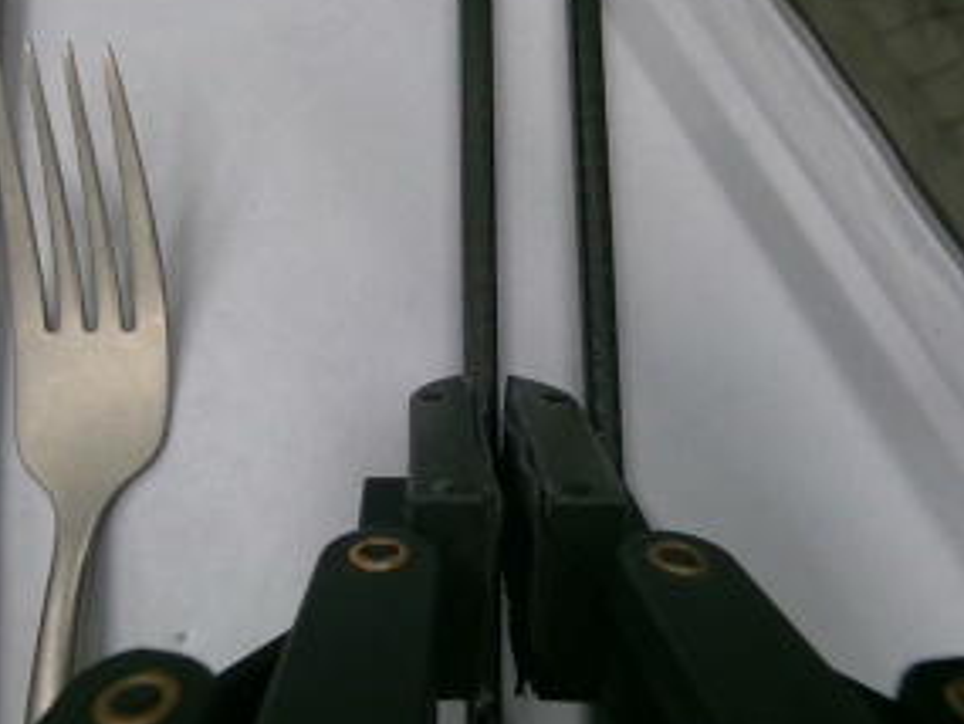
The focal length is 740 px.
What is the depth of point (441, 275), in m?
0.120
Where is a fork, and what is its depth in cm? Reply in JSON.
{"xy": [93, 340], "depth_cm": 11.3}
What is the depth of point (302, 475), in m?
0.110
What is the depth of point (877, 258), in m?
0.124
